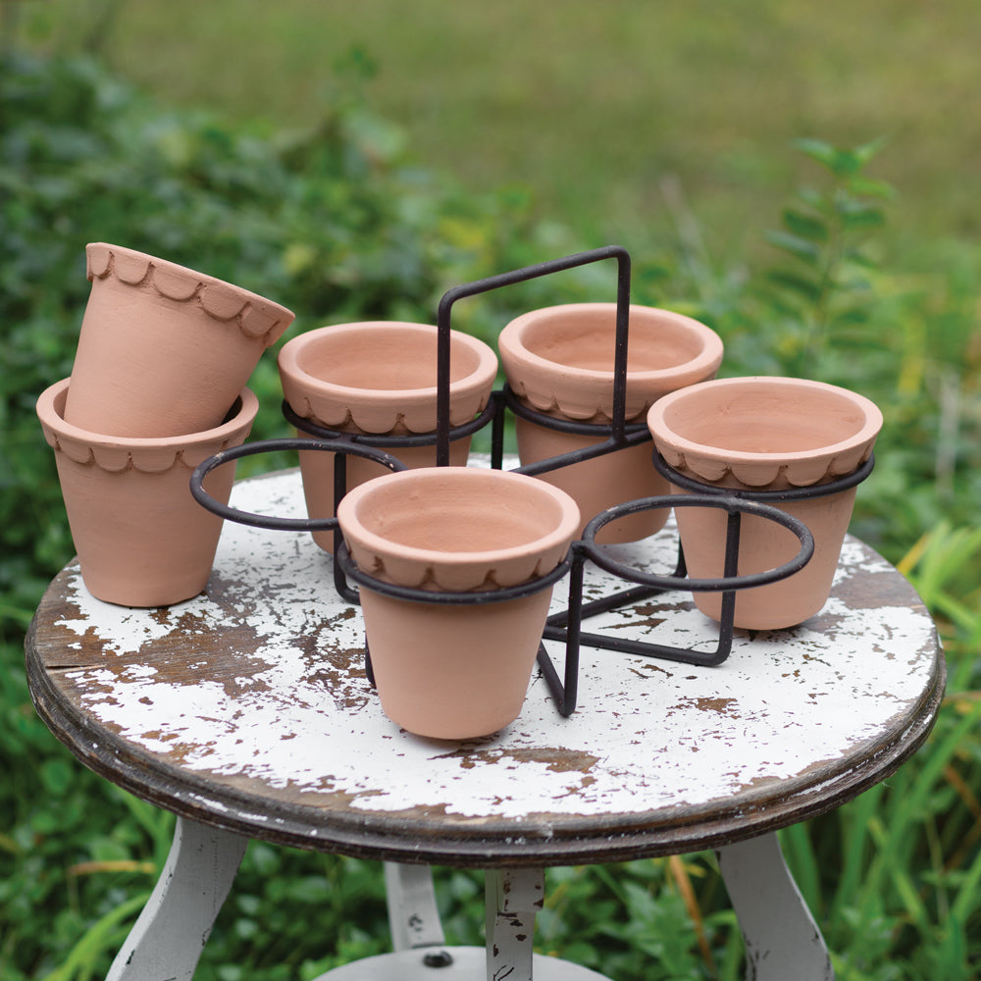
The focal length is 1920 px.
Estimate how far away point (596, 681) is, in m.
0.86
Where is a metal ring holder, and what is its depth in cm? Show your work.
Pixel: (578, 549)
Endpoints: (205, 461), (808, 559)
Size in pixels = √((808 - 205)² + (559 - 461)²) = 611 px
Physical size ≈ 27.0 cm
Distance = focal length × physical size / size in pixels = 1920 × 27.0 / 611 = 84.8 cm
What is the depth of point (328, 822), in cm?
76.9
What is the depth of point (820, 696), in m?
0.85
